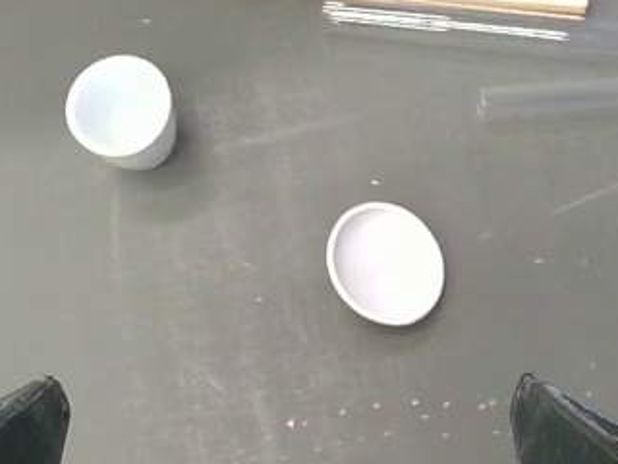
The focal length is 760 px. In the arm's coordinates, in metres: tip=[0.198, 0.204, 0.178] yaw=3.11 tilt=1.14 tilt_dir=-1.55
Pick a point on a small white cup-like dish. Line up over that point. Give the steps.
Small white cup-like dish: pixel (120, 105)
Going straight down, the gripper lands at: (329, 456)
Gap right in the picture ≈ -0.090 m
Gap up in the picture ≈ 0.147 m
Picture right, in the arm's axes = (cos(yaw), sin(yaw)) = (cos(3.11), sin(3.11)) = (-1.000, 0.032)
Picture up, in the arm's axes = (-sin(yaw), cos(yaw)) = (-0.032, -1.000)
Move = gap right · picture right + gap up · picture up = -0.090 · (-1.000, 0.032) + 0.147 · (-0.032, -1.000) = (0.085, -0.150) m
Target = tip + move = (0.198, 0.204) + (0.085, -0.150) = (0.283, 0.054) m
Distance to move = √(0.085² + (-0.150)²) = 0.172 m
Lined up before the move (within 0.02 m)? 0.172 ≥ 0.02, so no
